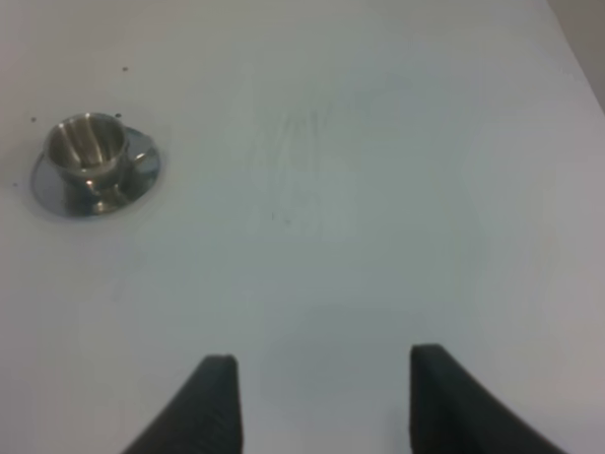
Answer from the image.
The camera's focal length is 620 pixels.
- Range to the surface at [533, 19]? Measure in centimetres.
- Estimated at 62.9 cm.
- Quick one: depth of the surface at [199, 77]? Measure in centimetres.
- 56.2 cm, roughly.
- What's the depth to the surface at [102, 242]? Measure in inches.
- I'd estimate 17.8 in.
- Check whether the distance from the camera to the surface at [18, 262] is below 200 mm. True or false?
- False
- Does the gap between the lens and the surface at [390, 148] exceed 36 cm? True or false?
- True
